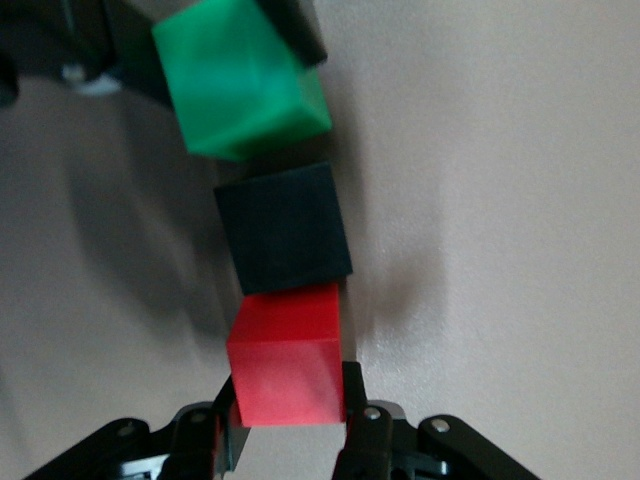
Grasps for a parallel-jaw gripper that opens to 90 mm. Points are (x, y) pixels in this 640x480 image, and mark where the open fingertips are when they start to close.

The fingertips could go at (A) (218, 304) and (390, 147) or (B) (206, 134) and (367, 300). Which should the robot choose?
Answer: A

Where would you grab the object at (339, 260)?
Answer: [[213, 237], [373, 203]]

